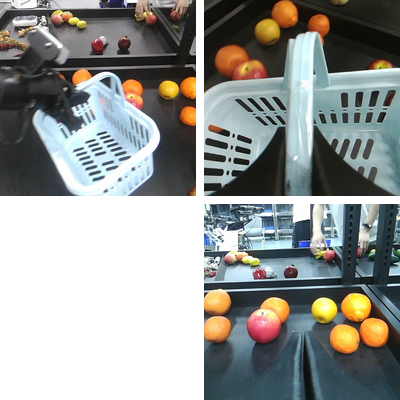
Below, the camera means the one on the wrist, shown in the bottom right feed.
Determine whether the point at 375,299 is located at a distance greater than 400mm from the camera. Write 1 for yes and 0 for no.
1
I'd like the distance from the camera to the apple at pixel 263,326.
about 540mm
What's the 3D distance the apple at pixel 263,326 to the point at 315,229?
about 980mm
